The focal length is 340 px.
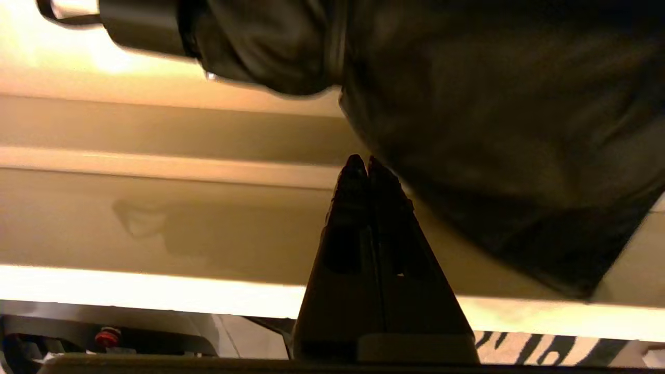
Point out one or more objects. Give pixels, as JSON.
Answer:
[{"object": "bunched fabric", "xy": [493, 130]}]

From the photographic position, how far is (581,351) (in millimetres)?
766

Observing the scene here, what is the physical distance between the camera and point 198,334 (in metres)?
0.489
